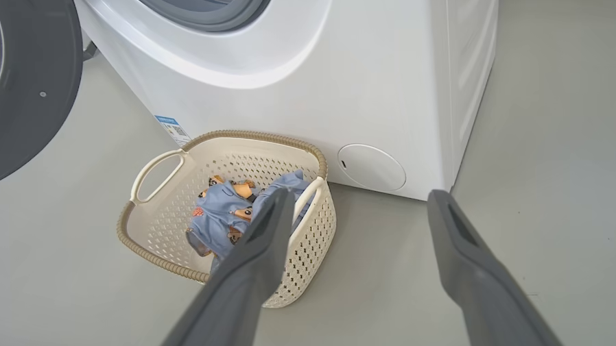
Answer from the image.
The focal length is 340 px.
For this image, determine the depth of the point at (374, 285).
a) 45.4 cm
b) 22.6 cm
c) 11.2 cm
d) 5.6 cm
Answer:
a
What margin of depth does the point at (125, 281) have over the point at (429, 99)?
a) 27.9 cm
b) 6.6 cm
c) 13.5 cm
d) 3.2 cm
Answer:
a
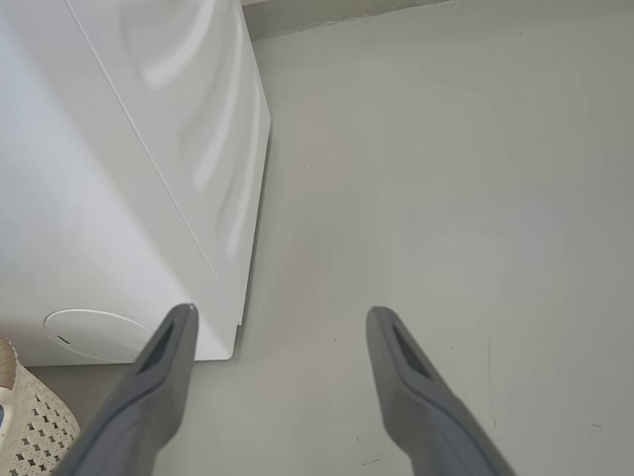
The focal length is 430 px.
For this image, determine the depth of the point at (122, 326).
a) 35.1 cm
b) 17.1 cm
Answer:
a
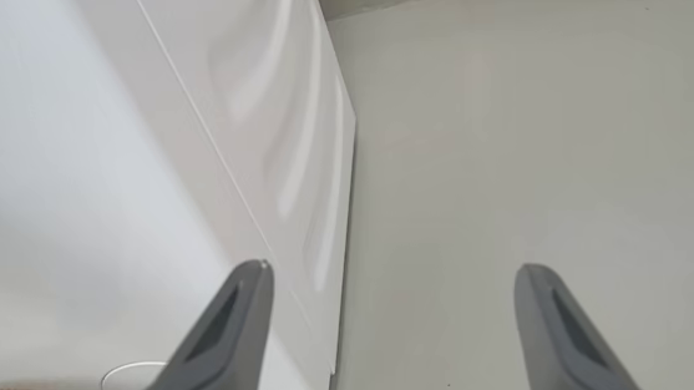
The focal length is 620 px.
For this image, determine the depth of the point at (643, 101).
a) 96.2 cm
b) 68.3 cm
c) 34.4 cm
d) 48.5 cm
Answer:
b
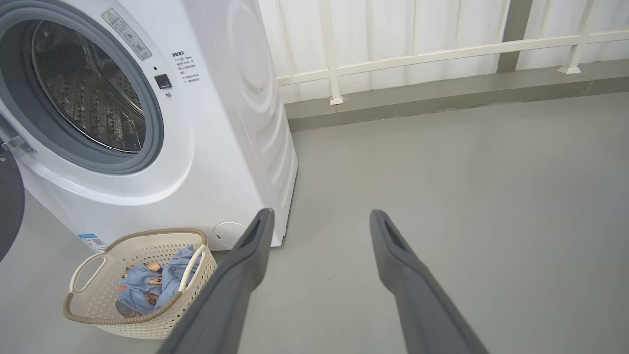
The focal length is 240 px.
For this image, determine the depth of the white washing machine at (220, 147).
a) 75.3 cm
b) 45.6 cm
Answer:
b
